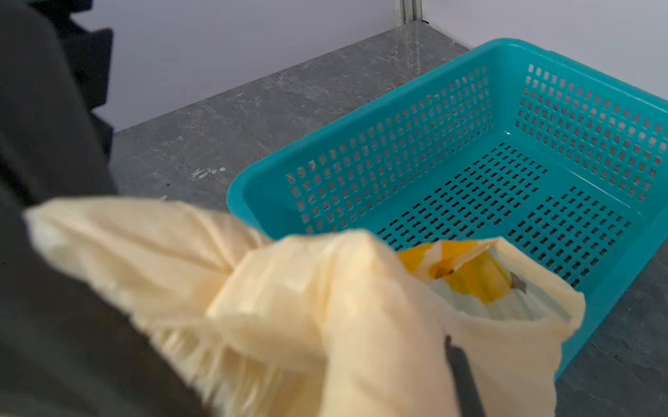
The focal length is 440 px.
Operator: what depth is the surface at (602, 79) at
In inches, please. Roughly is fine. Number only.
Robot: 15
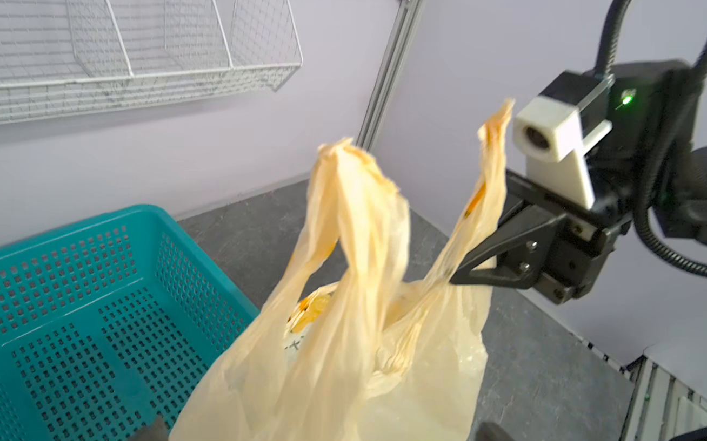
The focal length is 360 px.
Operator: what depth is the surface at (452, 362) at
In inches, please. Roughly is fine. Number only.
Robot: 13
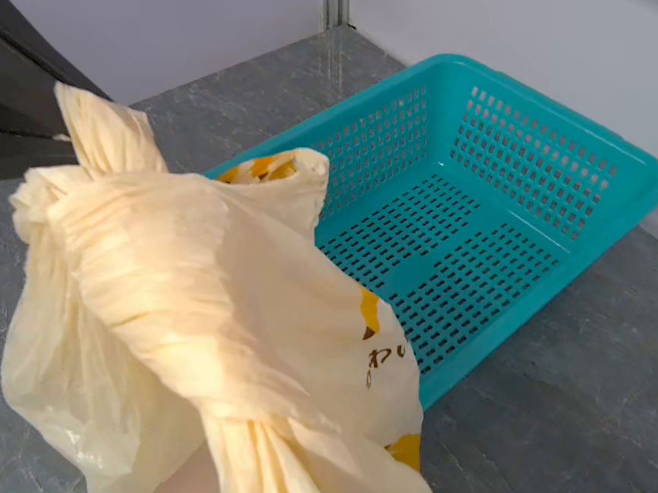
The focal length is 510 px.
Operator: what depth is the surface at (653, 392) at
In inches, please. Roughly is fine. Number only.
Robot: 17
